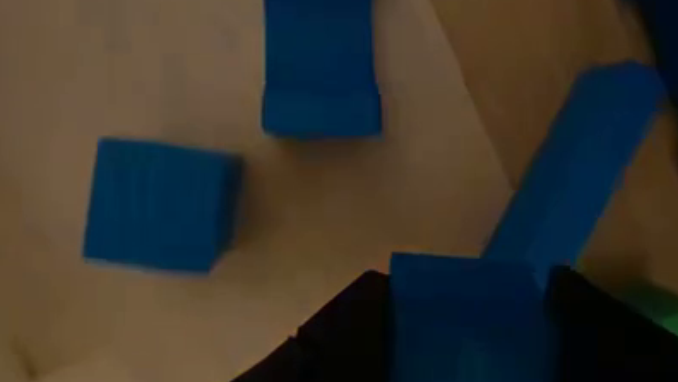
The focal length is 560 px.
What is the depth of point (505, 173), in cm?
17.7
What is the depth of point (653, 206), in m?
0.19
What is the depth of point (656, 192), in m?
0.18
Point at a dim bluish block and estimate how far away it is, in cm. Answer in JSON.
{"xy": [608, 110], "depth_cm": 15.3}
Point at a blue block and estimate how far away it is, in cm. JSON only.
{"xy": [163, 196], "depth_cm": 13.2}
